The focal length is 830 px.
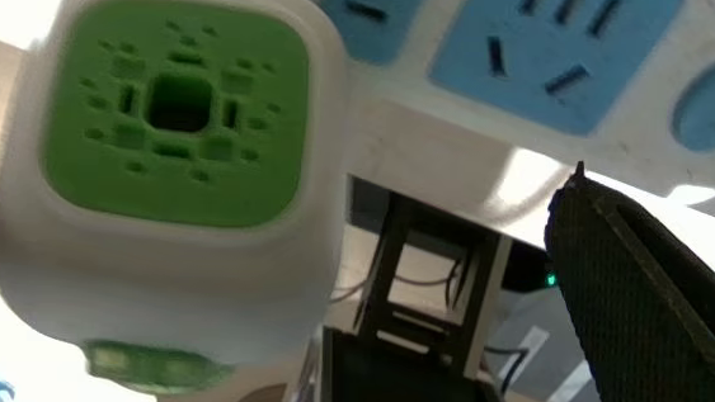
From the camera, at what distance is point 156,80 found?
115mm

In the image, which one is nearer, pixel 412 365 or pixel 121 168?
pixel 121 168

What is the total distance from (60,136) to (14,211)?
0.012 metres

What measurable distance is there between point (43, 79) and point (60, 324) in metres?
0.034

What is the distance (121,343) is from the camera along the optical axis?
0.114 meters

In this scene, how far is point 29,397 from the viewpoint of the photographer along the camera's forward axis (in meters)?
1.794

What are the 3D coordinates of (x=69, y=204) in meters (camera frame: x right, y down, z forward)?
(-0.037, 0.000, 0.104)

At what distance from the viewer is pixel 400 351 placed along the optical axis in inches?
31.70

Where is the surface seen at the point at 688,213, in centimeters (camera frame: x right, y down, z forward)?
(8.0, 0.3, 22.9)

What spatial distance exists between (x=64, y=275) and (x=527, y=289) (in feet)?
2.842

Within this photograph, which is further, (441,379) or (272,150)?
(441,379)

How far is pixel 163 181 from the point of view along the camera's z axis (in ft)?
0.354

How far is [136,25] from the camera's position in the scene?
118 mm

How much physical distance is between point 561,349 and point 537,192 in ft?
2.595

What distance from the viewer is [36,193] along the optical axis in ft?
0.342

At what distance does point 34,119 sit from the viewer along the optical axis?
0.108 metres
